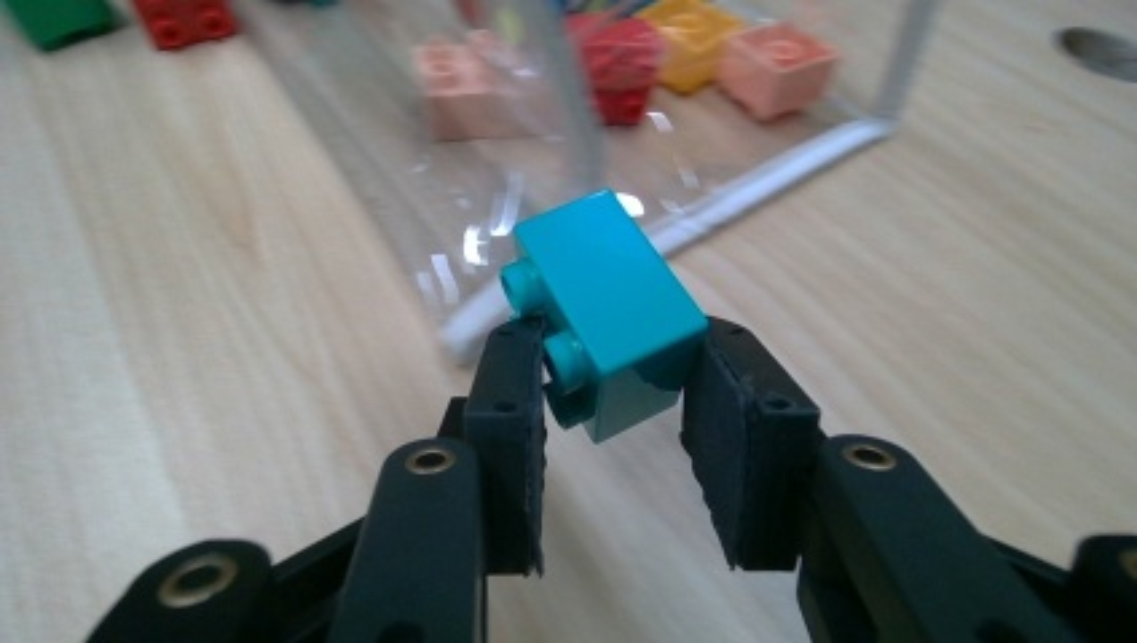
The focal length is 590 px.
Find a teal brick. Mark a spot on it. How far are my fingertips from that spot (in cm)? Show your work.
Where the fingertips would meet: at (614, 355), depth ~ 11.2 cm
Teal brick: at (612, 304), depth ~ 8.9 cm
Forward = object depth - fingertip depth = 8.9 - 11.2 = -2.3 cm
Right of the fingertips ~ -0.2 cm
Down from the fingertips ~ -0.9 cm
Straight-line distance = sqrt(forward**2 + right**2 + down**2) = sqrt((-2.3)**2 + (-0.2)**2 + (-0.9)**2) = 2.5 cm
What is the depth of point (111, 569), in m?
0.125
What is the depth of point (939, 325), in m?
0.184
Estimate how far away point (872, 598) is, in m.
0.055
